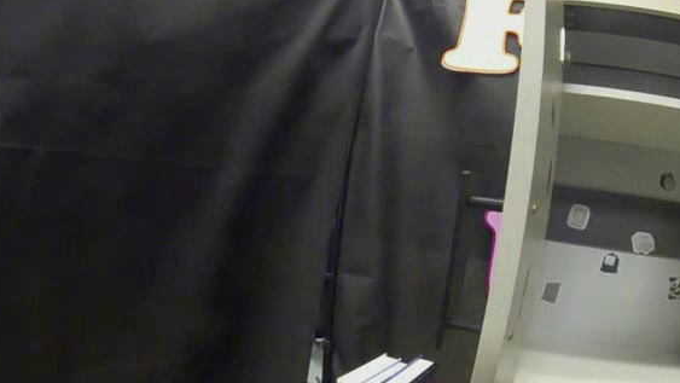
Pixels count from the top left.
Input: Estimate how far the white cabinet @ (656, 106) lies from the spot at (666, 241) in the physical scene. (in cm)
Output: It's about 32.1 cm.
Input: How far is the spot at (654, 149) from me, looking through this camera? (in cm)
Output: Close to 54.1 cm.
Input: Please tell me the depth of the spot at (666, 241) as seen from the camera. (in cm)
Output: Its depth is about 51.0 cm.
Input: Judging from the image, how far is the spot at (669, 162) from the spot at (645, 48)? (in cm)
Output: Approximately 24.9 cm.
